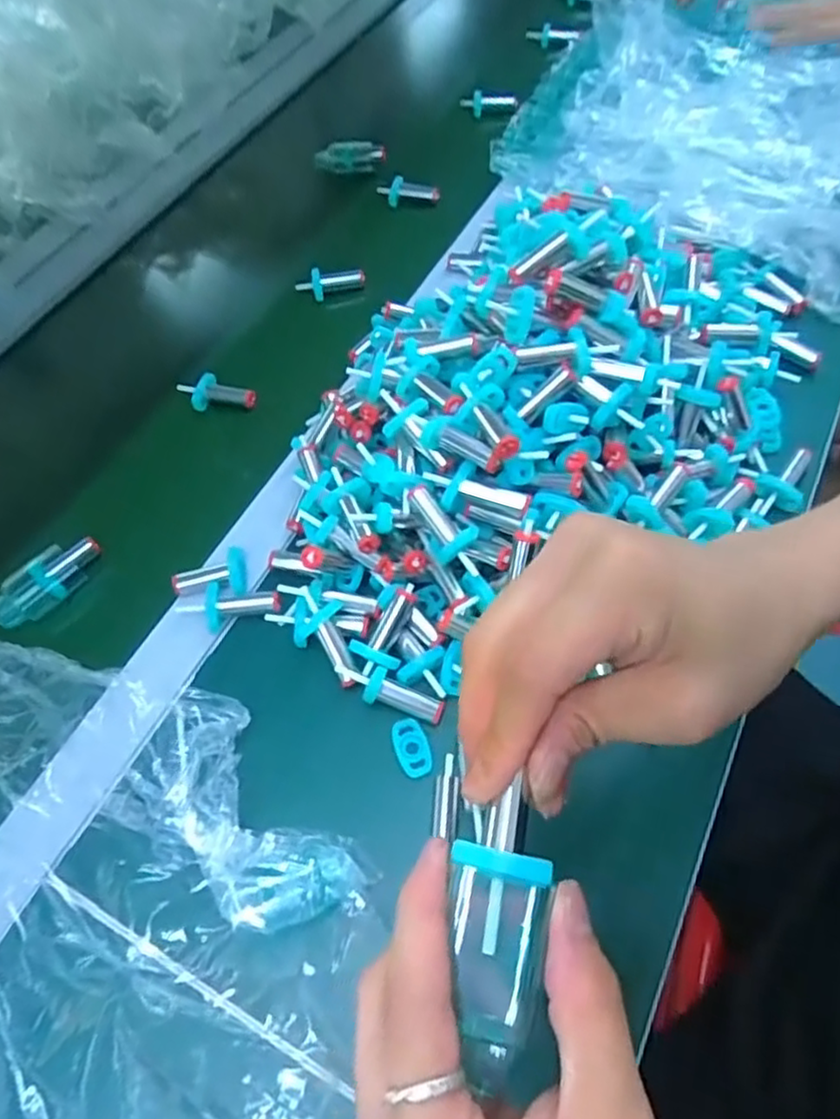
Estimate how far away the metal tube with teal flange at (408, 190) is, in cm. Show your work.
Opposite edges: (377, 193), (438, 189)
Physical size ≈ 5.9 cm
Size in the image = √((438 − 377)² + (193 − 189)²) = 61 px
Focal length ≈ 670 px
Depth = focal length × physical size ÷ size in the image = 670 × 5.9 ÷ 61 = 64.8 cm
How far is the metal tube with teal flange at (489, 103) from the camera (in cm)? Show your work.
Opposite edges: (460, 107), (517, 99)
Physical size ≈ 6.1 cm
Size in the image = √((517 − 460)² + (107 − 99)²) = 58 px
Depth = focal length × physical size ÷ size in the image = 670 × 6.1 ÷ 58 = 70.5 cm
